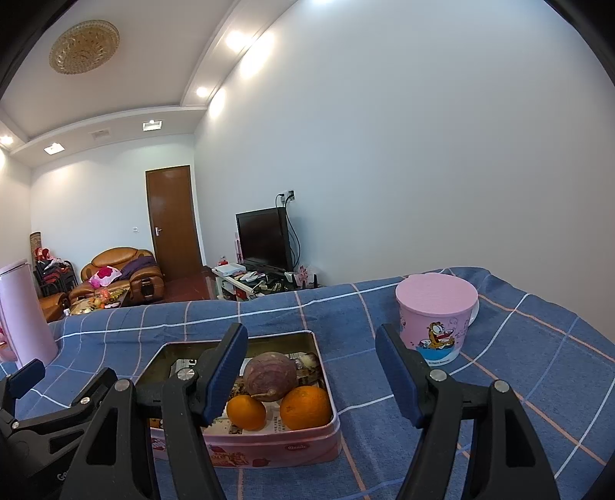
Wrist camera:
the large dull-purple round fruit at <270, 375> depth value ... 7.3 inches
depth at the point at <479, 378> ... 7.5 inches
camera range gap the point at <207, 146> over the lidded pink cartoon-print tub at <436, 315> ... 111.0 inches
